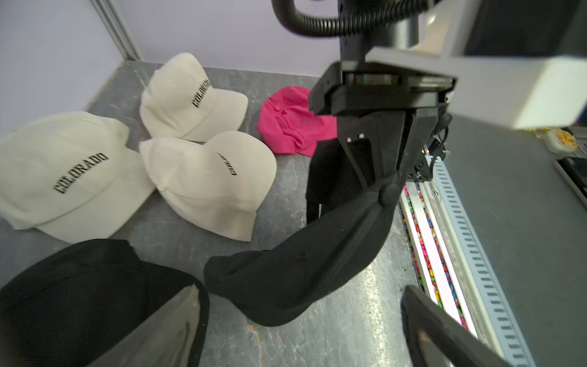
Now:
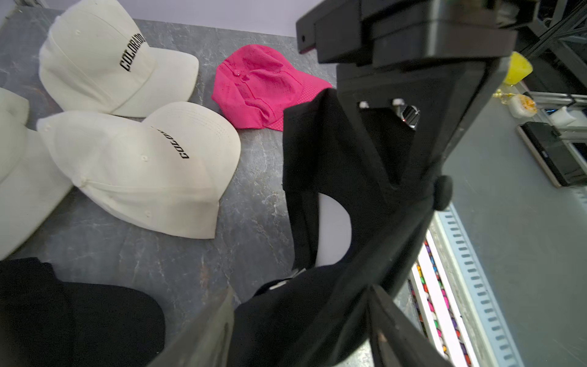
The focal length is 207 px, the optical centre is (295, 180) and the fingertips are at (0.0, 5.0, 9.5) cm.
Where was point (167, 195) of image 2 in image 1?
[219, 202]
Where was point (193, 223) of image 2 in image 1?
[236, 227]
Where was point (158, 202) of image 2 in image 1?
[212, 207]
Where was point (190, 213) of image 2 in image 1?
[234, 219]
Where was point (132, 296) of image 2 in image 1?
[187, 278]
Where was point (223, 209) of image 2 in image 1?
[259, 218]
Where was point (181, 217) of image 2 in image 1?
[227, 221]
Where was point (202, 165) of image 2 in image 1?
[246, 181]
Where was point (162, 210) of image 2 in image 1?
[214, 214]
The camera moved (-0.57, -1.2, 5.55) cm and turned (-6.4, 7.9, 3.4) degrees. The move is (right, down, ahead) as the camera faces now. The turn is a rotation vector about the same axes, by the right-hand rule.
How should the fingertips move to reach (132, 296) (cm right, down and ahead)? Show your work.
Match in image 1: (187, 278)
Lens distortion: small
Corrected for the turn = (187, 278) rotated by (6.4, -7.9, -3.4) degrees = (160, 265)
Shift in y = 265 − 296 = -31 px
Pixels from centre = 265 − 180 = 85 px
Depth = (focal length × move down − pixels from centre × move ahead) ÷ shift = (207 × (-1.2) − 85 × 5.55) ÷ (-31) = (-248.4 − 471.75) ÷ (-31) = -720.15 ÷ (-31) = 23.2 cm
Right of the camera ≈ -18.4 cm
Down from the camera ≈ 12.2 cm
From the fingertips = (right, down, depth) − fingertips = (-18.4, 12.2, 23.2) − (0.0, 5.0, 9.5) = (-18.4, 7.2, 13.7) cm
Between the fingers? no
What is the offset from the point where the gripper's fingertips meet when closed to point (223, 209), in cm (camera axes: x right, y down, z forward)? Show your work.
Match in image 1: (259, 218)
Lens distortion: small
Corrected for the turn = (259, 218) rotated by (6.4, -7.9, -3.4) degrees = (231, 198)
Shift in y = 198 − 209 = -11 px
Pixels from centre = 198 − 180 = 18 px
Depth = (focal length × move down − pixels from centre × move ahead) ÷ shift = (207 × (-1.2) − 18 × 5.55) ÷ (-11) = (-248.4 − 99.9) ÷ (-11) = -348.3 ÷ (-11) = 31.7 cm
Right of the camera ≈ -11.1 cm
Down from the camera ≈ 4.0 cm
From the fingertips = (right, down, depth) − fingertips = (-11.1, 4.0, 31.7) − (0.0, 5.0, 9.5) = (-11.1, -1.0, 22.2) cm
Between the fingers? no
